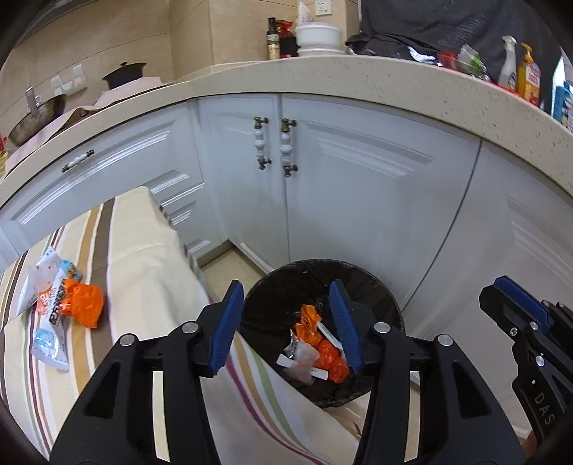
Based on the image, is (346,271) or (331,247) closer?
(346,271)

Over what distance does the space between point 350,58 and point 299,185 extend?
0.928 feet

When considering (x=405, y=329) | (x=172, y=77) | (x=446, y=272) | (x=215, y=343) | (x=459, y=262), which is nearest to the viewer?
(x=215, y=343)

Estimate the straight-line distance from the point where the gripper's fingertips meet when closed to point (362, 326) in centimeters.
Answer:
5.9

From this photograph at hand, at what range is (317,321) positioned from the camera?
41.6 centimetres

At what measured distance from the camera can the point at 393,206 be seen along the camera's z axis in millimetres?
315

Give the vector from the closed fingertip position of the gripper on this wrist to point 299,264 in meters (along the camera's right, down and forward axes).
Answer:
(0.024, 0.030, 0.294)

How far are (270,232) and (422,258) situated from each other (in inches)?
17.20

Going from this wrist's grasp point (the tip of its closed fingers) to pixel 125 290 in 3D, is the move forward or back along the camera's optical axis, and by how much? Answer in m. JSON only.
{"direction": "forward", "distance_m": 0.039}

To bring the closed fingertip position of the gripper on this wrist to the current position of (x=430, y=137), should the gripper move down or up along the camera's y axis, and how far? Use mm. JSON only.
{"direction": "up", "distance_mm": 153}

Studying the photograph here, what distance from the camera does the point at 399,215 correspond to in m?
0.313

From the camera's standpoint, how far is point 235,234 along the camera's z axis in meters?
0.888

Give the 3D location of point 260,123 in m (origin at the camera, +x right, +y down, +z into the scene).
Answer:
(-0.054, -0.215, 0.403)

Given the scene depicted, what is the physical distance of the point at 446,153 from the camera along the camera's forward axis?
0.211 meters

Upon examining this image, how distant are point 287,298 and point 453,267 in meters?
0.324

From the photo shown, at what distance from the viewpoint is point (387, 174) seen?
0.297 m

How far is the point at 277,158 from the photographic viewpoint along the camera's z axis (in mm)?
454

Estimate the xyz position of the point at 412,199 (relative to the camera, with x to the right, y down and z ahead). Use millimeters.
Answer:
(182, -46, 284)

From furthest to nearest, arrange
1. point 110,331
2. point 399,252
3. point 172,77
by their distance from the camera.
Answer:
point 172,77 → point 399,252 → point 110,331

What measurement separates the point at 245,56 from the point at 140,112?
1.570 ft

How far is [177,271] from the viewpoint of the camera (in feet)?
0.676

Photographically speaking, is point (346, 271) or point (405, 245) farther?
point (346, 271)

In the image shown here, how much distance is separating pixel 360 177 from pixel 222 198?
1.951 feet

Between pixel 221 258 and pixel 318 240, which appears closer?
pixel 318 240

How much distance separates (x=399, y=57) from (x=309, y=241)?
71.7 centimetres

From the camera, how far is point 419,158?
245mm

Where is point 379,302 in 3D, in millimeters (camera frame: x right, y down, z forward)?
(166, 128, 362)
